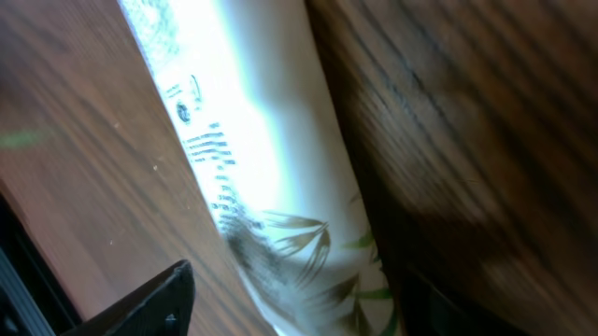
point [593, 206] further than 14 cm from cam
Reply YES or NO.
NO

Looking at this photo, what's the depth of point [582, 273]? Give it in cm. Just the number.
7.4

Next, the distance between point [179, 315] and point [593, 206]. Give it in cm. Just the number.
10.7

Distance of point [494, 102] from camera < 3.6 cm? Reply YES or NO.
NO

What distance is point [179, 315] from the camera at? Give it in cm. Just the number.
8.4

